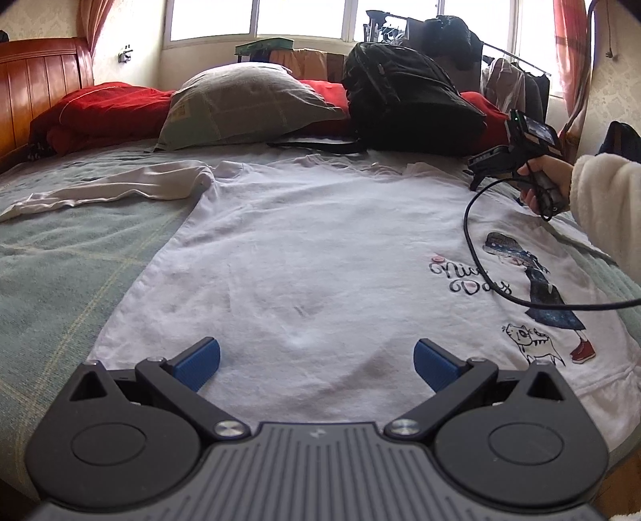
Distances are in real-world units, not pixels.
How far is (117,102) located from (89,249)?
2.679 ft

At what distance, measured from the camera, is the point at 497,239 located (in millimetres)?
295

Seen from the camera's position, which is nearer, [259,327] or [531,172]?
[259,327]

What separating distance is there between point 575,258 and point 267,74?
798mm

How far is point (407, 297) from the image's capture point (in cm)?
20.4

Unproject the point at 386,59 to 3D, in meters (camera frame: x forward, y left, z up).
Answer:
(0.613, -0.177, 0.539)

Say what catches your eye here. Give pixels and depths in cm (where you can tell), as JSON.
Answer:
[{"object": "grey pillow", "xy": [248, 104], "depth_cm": 60.6}, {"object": "black cable", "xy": [474, 256]}, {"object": "white long-sleeved shirt", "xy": [312, 255], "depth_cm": 23.7}, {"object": "red quilt", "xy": [104, 112], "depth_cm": 63.1}, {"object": "black backpack", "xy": [404, 104], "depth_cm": 54.5}]

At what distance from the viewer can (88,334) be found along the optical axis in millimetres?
144

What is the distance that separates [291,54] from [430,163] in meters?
1.454

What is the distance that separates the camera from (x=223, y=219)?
278 millimetres

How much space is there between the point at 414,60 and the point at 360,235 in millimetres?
693

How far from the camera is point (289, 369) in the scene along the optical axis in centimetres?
14.7

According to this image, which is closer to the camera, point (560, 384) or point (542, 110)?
point (560, 384)

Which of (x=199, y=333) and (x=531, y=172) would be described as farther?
(x=531, y=172)

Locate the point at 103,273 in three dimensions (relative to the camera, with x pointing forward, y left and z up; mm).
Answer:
(193, 171, -3)

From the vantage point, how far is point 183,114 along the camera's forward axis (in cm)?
59.0

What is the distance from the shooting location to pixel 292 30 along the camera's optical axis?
1.876 meters

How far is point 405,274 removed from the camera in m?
0.228
